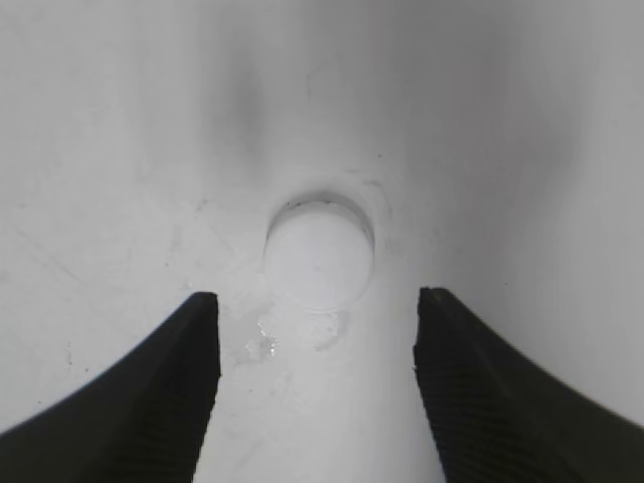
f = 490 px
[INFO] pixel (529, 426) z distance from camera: 6.7 cm
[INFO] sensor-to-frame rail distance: no frame rail in this image
